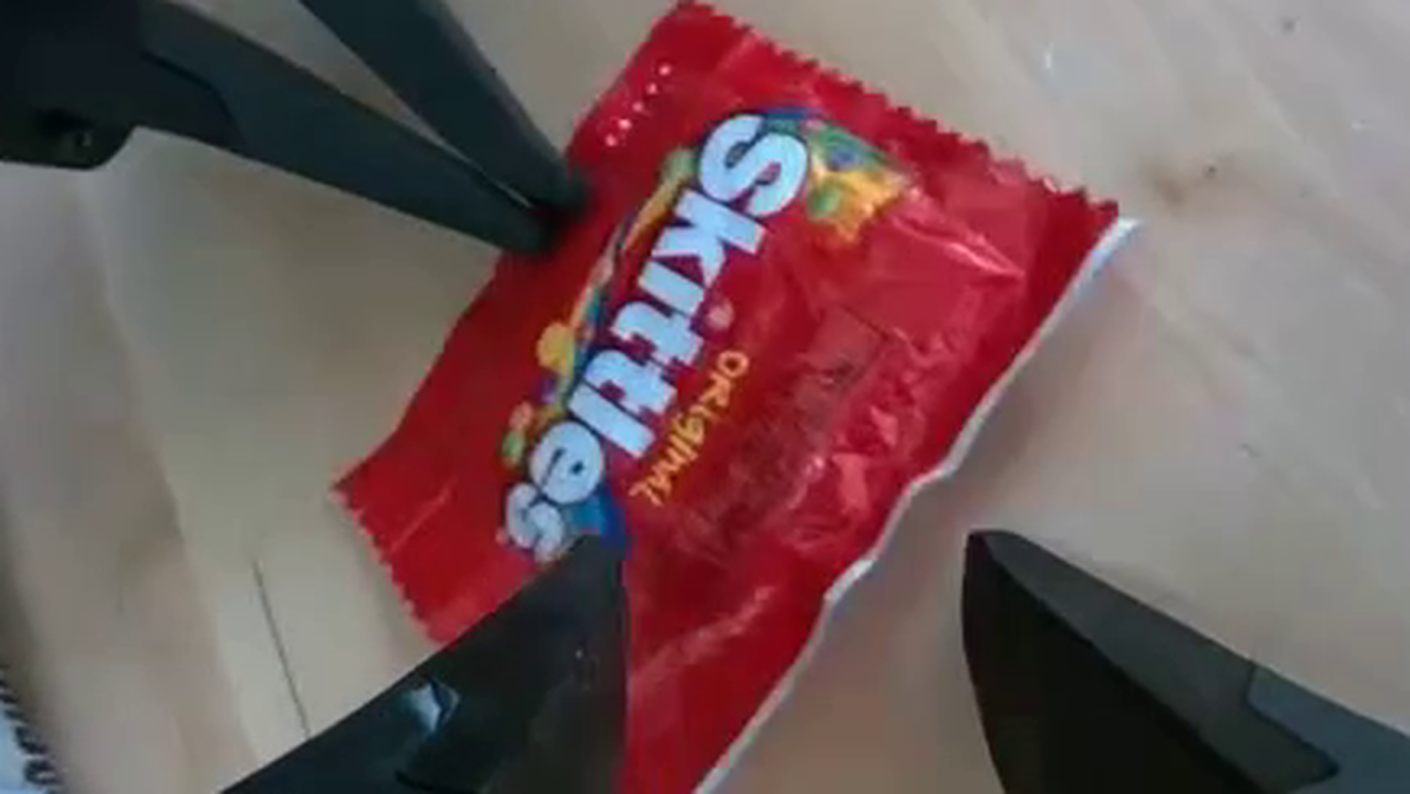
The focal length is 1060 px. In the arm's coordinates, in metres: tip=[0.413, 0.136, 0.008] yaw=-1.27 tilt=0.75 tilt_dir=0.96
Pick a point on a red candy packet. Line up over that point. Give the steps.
Red candy packet: at (711, 384)
Spot straight below the gripper: (846, 597)
Gap right in the picture ≈ -0.014 m
Gap up in the picture ≈ 0.024 m
Picture right, in the arm's axes = (cos(yaw), sin(yaw)) = (cos(-1.27), sin(-1.27)) = (0.296, -0.955)
Picture up, in the arm's axes = (-sin(yaw), cos(yaw)) = (0.955, 0.296)
Move = gap right * picture right + gap up * picture up = -0.014 * (0.296, -0.955) + 0.024 * (0.955, 0.296) = (0.019, 0.020) m
New position = tip + move = (0.413, 0.136) + (0.019, 0.020) = (0.432, 0.156) m
Distance to move = sqrt(0.019^2 + 0.020^2) = 0.028 m
Lined up already (within 0.02 m)? 0.028 >= 0.02, so no
